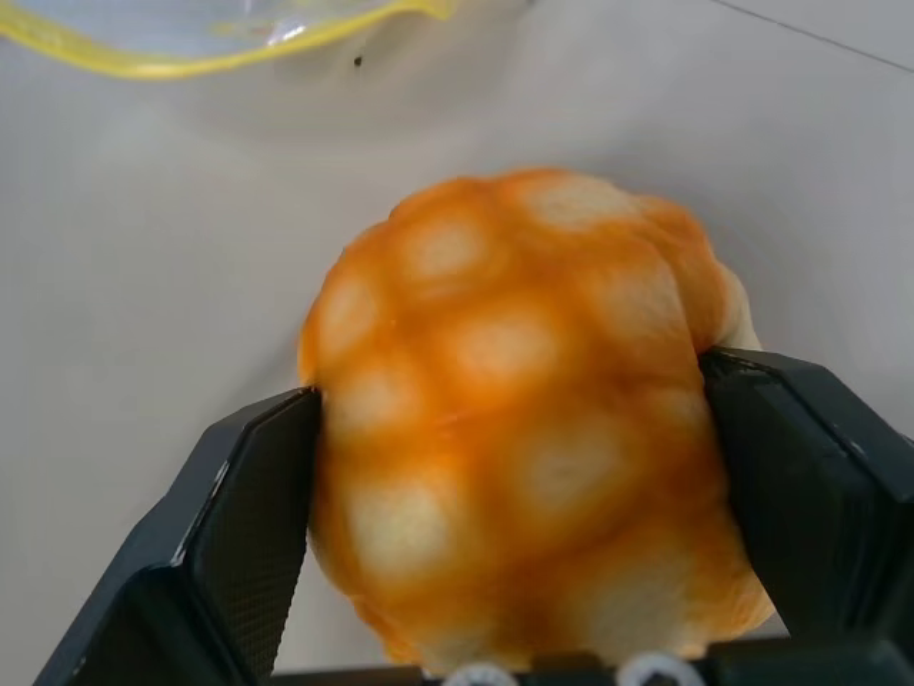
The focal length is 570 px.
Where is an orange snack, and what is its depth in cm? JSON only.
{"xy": [521, 478], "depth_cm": 7.0}
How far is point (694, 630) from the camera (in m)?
0.077
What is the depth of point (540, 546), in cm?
6.9
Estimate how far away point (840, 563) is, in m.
0.062
